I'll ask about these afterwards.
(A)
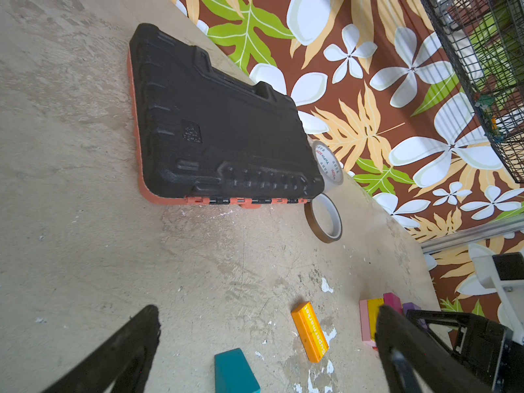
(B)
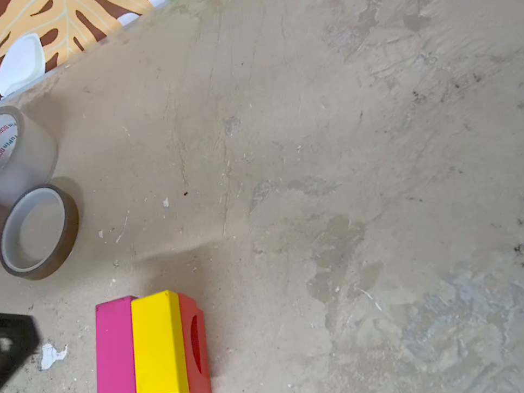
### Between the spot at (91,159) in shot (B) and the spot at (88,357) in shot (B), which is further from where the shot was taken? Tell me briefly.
The spot at (91,159) in shot (B), I'd say.

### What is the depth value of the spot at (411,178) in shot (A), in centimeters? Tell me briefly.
That's 62.5 centimetres.

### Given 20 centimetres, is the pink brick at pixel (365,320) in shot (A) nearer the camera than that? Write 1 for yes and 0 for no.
0

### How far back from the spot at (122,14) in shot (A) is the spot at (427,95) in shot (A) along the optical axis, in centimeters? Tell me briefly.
Depth difference is 15.8 centimetres.

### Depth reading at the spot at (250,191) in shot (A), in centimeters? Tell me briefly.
Somewhere near 25.6 centimetres.

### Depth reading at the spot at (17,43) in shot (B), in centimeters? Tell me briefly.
Somewhere near 43.8 centimetres.

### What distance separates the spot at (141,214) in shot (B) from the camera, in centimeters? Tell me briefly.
32.0 centimetres.

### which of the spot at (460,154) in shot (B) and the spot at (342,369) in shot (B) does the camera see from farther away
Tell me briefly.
The spot at (460,154) in shot (B) sits farther back.

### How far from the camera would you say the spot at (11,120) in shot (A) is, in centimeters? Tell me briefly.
Approximately 18.3 centimetres.

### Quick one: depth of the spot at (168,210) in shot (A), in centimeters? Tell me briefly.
23.6 centimetres from the camera.

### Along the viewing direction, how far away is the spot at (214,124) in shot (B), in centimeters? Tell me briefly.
Looks like 33.5 centimetres.

